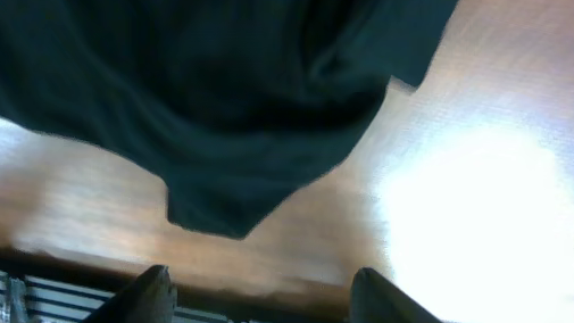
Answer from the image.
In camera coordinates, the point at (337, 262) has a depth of three hundred twenty-eight millimetres.
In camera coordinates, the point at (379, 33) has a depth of two hundred fourteen millimetres.
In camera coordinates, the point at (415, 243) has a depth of three hundred thirteen millimetres.
